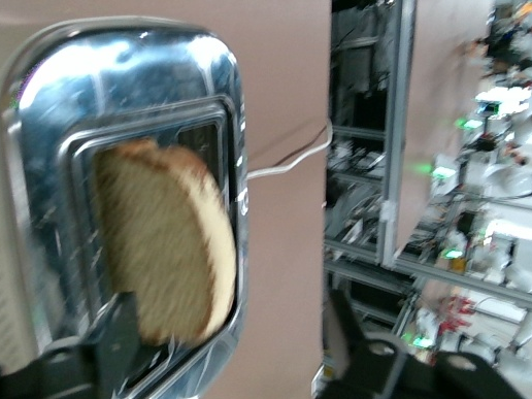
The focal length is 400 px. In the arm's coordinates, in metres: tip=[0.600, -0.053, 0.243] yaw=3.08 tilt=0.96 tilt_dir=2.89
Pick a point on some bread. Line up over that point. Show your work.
Bread: at (164, 250)
Where the gripper would land: (140, 262)
Gap right in the image: about 0.005 m
Gap up in the image: about 0.008 m
Image right, in the arm's axes = (cos(yaw), sin(yaw)) = (cos(3.08), sin(3.08)) = (-0.998, 0.062)
Image up, in the arm's axes = (-sin(yaw), cos(yaw)) = (-0.062, -0.998)
Move = gap right * image right + gap up * image up = 0.005 * (-0.998, 0.062) + 0.008 * (-0.062, -0.998) = (-0.005, -0.008) m
Goal = tip + move = (0.600, -0.053) + (-0.005, -0.008) = (0.595, -0.061) m
Length of the move = sqrt((-0.005)^2 + (-0.008)^2) = 0.009 m
Lined up already (within 0.02 m)? 0.009 < 0.02, so yes
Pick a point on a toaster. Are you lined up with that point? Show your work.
Toaster: at (123, 74)
Where the gripper would land: (140, 262)
Gap right in the image: about 0.006 m, ignoring height (the point only appears left of the landing spot because of the viewpoint)
Gap up in the image: about 0.091 m
Image right, in the arm's axes = (cos(yaw), sin(yaw)) = (cos(3.08), sin(3.08)) = (-0.998, 0.062)
Image up, in the arm's axes = (-sin(yaw), cos(yaw)) = (-0.062, -0.998)
Move = gap right * image right + gap up * image up = 0.006 * (-0.998, 0.062) + 0.091 * (-0.062, -0.998) = (-0.012, -0.090) m
Goal = tip + move = (0.600, -0.053) + (-0.012, -0.090) = (0.588, -0.143) m
Length of the move = sqrt((-0.012)^2 + (-0.090)^2) = 0.091 m
Lined up (within 0.02 m)? 0.091 >= 0.02, so no
